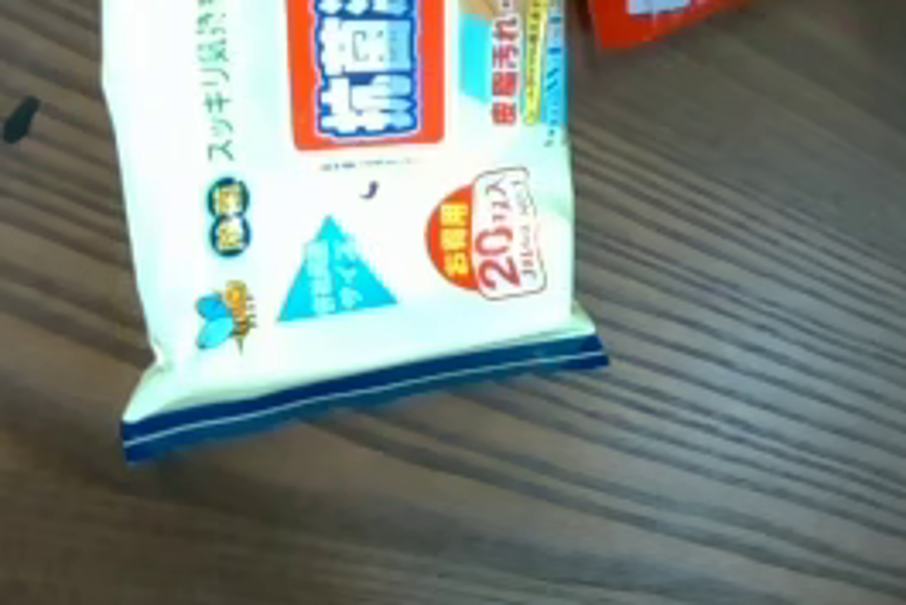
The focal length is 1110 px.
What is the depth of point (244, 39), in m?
0.271
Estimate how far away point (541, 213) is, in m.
0.321
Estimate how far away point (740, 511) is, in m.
0.391
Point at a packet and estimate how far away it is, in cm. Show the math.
Location: (336, 87)
Edges: (105, 47), (563, 21)
Span in the image = sqrt((563 - 105)^2 + (47 - 21)^2) = 459 px
True span ≈ 11.9 cm
Depth = focal length * true span / span in the image = 1110 * 11.9 / 459 = 28.8 cm
